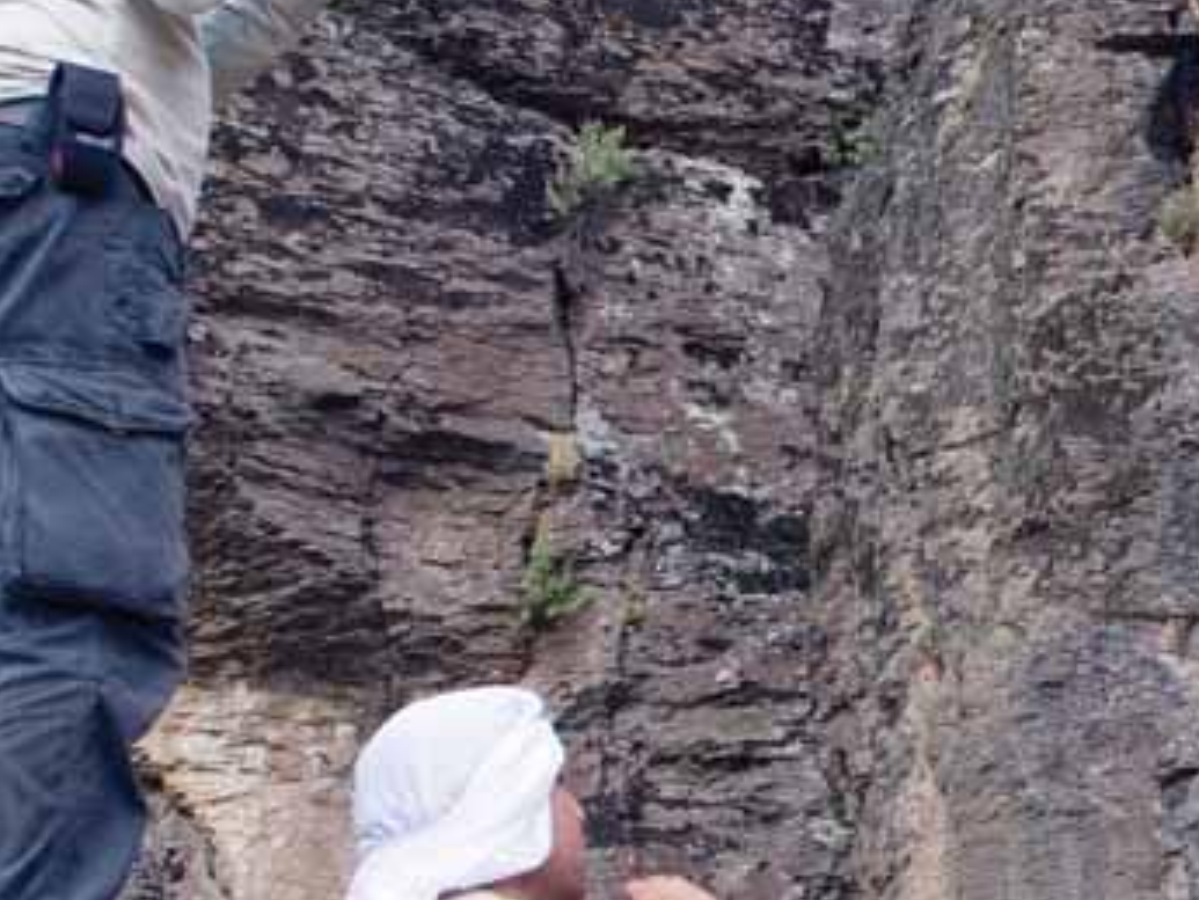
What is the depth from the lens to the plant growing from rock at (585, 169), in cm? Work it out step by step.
Edges: (589, 123), (589, 225)
True span parallel to the image plane ≈ 22.1 cm
Apparent span = 225 − 123 = 102 px
Focal length ≈ 3390 px
Depth = focal length × true span / apparent span = 3390 × 22.1 / 102 = 734.5 cm
